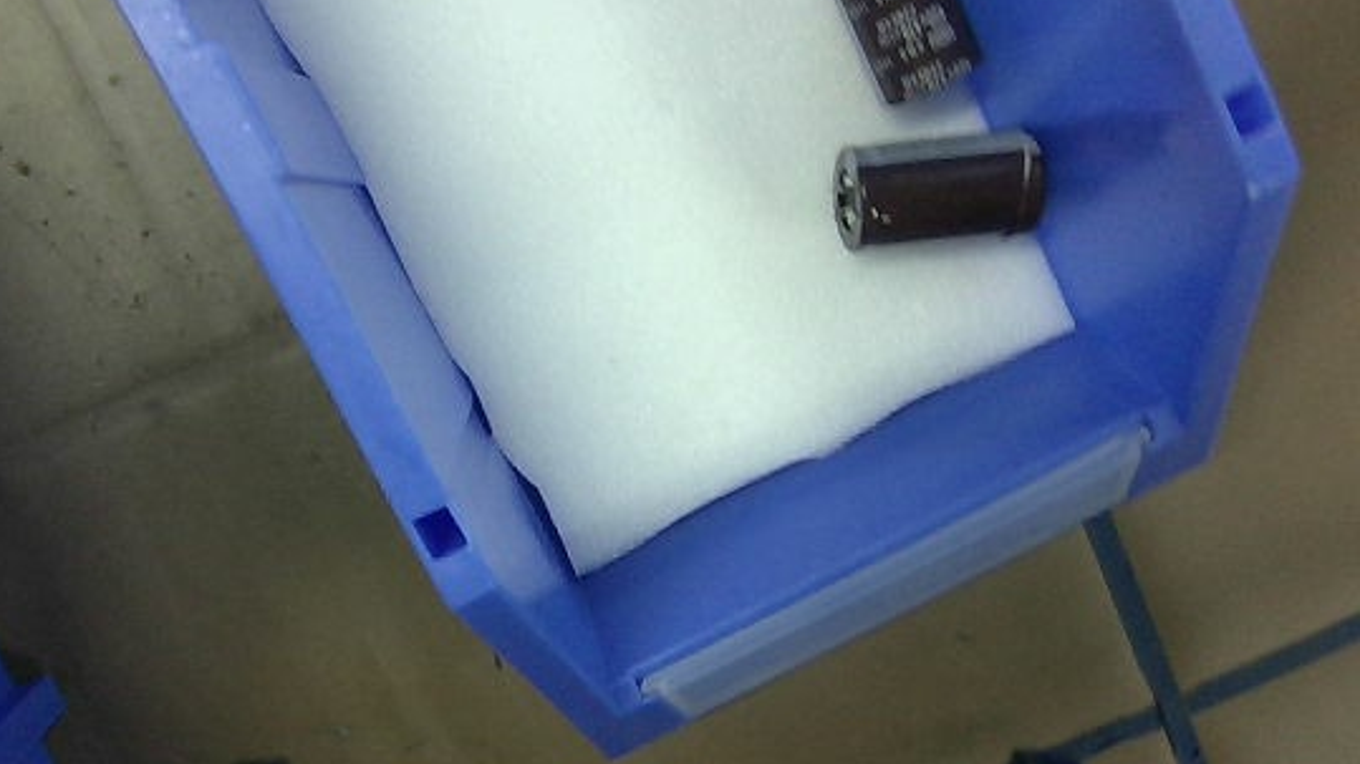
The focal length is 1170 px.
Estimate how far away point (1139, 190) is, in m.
0.274
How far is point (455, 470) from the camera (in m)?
0.255
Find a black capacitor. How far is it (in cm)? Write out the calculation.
Pixel: (960, 185)
Edges: (833, 200), (1044, 179)
Size in pixels = √((1044 - 833)² + (200 - 179)²) = 212 px
Actual size ≈ 5.5 cm
Distance = focal length × actual size / size in pixels = 1170 × 5.5 / 212 = 30.4 cm
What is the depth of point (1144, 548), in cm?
38.2
